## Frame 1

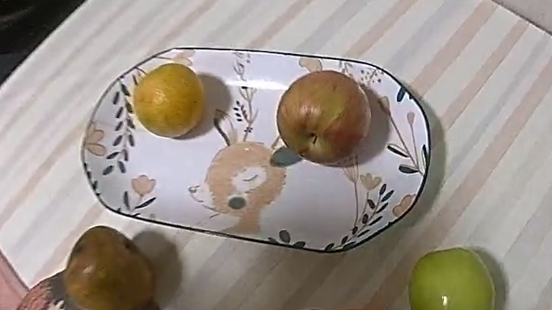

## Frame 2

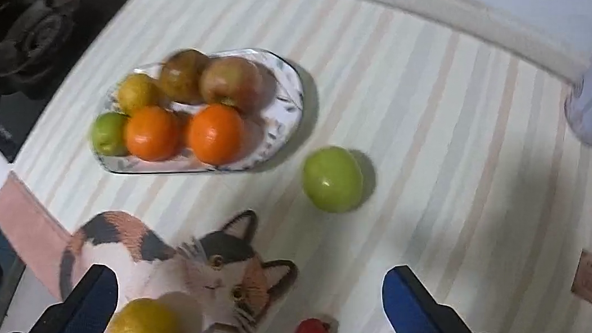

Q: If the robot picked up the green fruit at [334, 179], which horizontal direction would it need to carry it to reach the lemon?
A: left
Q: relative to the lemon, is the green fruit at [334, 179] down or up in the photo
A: up
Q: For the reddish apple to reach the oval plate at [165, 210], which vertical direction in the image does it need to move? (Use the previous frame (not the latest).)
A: down
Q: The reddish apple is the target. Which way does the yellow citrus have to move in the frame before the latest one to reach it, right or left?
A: right
